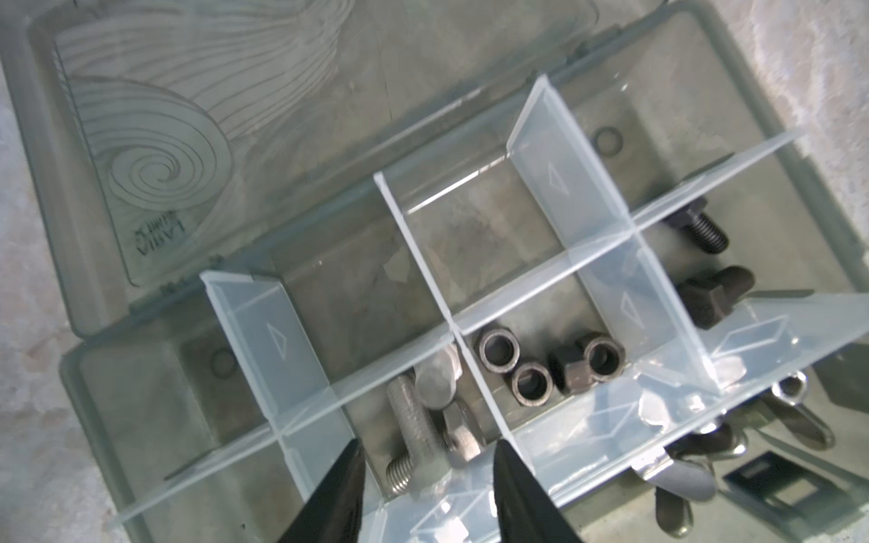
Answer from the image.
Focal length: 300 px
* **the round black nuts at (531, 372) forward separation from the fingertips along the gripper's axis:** 5.9 centimeters
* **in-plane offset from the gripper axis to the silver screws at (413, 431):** Left 0.6 centimeters; down 5.1 centimeters
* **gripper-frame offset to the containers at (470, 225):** Right 2.5 centimeters; up 3.8 centimeters; forward 9.7 centimeters
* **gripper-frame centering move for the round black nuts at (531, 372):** Right 5.5 centimeters; down 2.4 centimeters
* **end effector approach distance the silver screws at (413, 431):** 4.8 centimeters
